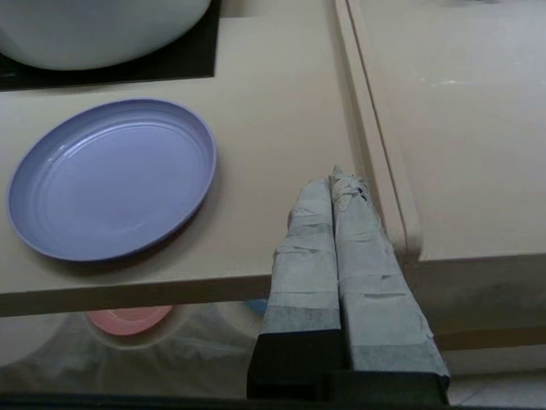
| estimated 3D distance, the spot at (268, 242) to the spot at (471, 143) | 24.7 cm |
| the spot at (268, 242) or the spot at (364, 64) in front | the spot at (268, 242) |
| the spot at (53, 348) → the spot at (364, 64) length | 77.0 cm |
| Euclidean distance the spot at (443, 183) to the spot at (352, 139) | 10.7 cm |
| nearer item, the spot at (443, 183) vs the spot at (53, 348) | the spot at (443, 183) |
| camera depth of the spot at (352, 139) | 40.0 cm |
| camera range to the spot at (471, 143) | 38.3 cm |
| the spot at (235, 31) depth (from camera) | 52.4 cm |
